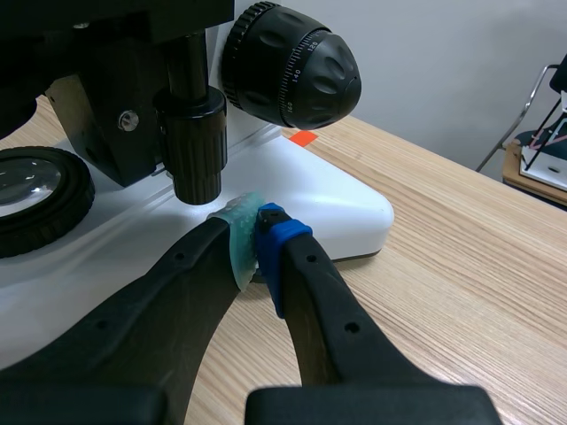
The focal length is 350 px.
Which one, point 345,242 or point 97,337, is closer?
point 97,337

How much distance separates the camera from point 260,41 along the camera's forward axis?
15.0 cm

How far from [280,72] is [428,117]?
1133 mm

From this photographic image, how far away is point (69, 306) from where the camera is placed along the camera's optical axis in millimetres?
148

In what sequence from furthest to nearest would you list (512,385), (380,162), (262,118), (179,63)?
1. (380,162)
2. (512,385)
3. (262,118)
4. (179,63)

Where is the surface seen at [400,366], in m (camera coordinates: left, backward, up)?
(-0.020, -0.060, -0.027)

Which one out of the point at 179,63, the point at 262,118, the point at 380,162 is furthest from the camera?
the point at 380,162

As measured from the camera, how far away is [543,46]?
898 millimetres

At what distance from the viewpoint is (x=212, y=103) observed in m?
0.126

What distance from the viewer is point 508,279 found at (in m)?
0.247

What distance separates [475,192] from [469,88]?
894mm

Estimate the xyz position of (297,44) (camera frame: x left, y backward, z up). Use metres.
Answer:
(-0.003, -0.147, 0.071)

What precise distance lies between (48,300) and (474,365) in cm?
22.3

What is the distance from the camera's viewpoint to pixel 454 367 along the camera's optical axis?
0.199m

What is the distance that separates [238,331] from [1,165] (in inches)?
5.66

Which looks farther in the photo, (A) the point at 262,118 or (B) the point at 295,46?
(A) the point at 262,118

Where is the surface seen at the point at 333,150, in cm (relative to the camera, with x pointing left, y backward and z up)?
(-4.3, -34.0, 5.9)

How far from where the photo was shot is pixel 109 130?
14.6 centimetres

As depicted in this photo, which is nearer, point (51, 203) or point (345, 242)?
point (51, 203)

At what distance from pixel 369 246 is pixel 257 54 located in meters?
0.141

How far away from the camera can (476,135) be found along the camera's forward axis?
1120 millimetres

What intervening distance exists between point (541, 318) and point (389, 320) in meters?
0.106

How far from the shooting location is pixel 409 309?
0.731 feet
